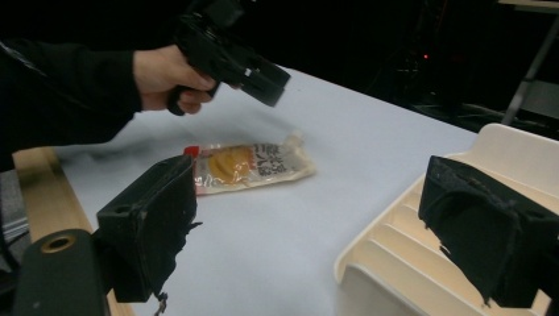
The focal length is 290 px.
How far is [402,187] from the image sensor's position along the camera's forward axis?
0.34 metres

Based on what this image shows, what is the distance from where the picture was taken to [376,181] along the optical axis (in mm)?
349

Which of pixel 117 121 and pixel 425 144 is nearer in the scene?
pixel 117 121

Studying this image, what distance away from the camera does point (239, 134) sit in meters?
0.44

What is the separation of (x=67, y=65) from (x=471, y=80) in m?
2.02

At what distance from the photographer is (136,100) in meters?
0.33

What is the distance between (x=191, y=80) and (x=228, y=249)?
0.601ft

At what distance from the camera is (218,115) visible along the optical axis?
0.50 meters

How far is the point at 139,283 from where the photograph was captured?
6.6 cm

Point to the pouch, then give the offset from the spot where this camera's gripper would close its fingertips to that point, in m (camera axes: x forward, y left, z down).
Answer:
[252,163], offset (0.240, 0.041, 0.001)

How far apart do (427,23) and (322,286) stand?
209.1 centimetres

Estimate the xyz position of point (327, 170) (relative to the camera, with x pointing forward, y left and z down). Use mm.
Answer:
(368, -62, 16)

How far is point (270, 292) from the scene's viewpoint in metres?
0.23

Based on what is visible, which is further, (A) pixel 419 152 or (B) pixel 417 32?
(B) pixel 417 32

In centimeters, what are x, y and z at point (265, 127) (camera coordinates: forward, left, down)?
(46.2, 2.1, -4.9)

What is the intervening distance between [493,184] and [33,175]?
0.47m

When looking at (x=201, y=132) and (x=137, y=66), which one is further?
(x=201, y=132)

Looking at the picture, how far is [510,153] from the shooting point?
272 millimetres
